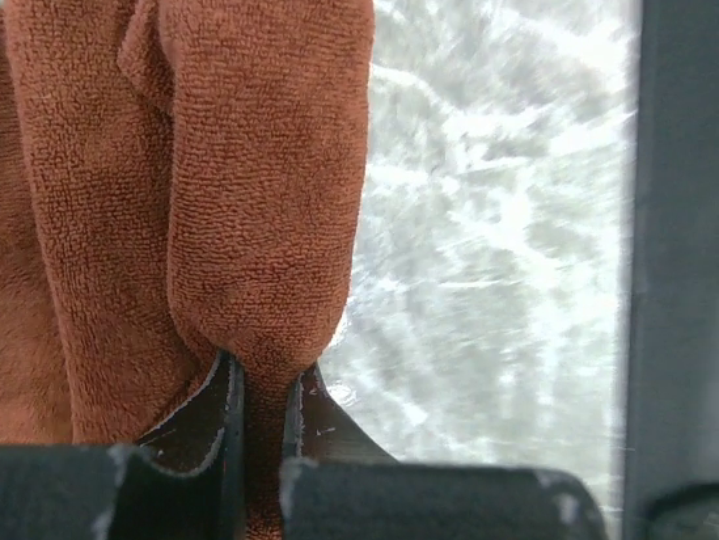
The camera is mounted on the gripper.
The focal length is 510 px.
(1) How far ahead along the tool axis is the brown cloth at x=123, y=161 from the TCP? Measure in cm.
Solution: About 2.2 centimeters
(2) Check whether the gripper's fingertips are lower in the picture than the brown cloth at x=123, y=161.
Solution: Yes
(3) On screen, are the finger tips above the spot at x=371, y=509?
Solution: Yes
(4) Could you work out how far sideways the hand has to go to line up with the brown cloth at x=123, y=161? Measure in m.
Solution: 0.036 meters to the left
